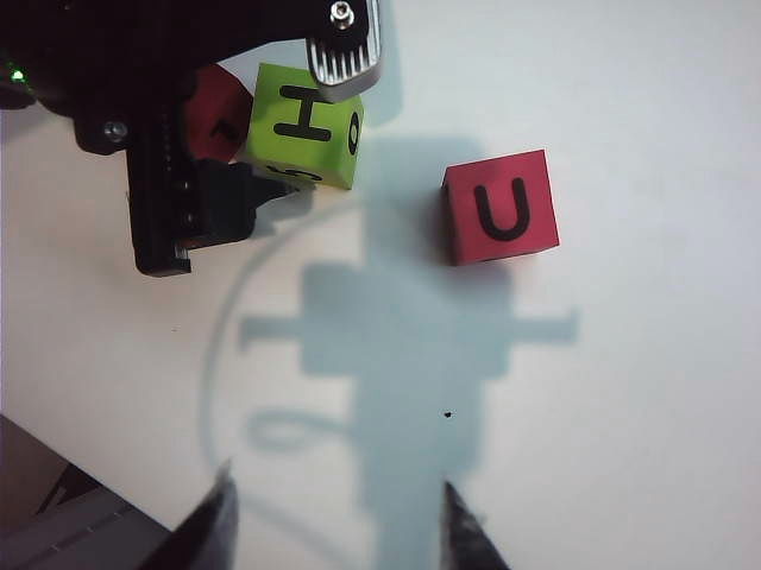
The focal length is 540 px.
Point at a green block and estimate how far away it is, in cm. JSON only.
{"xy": [302, 135], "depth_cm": 28.5}
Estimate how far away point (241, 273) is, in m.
0.337
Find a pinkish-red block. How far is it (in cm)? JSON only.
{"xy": [497, 201], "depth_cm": 27.8}
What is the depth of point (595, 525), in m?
0.323
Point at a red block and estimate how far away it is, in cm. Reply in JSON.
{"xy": [218, 112], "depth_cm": 28.9}
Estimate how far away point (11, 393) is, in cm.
34.2
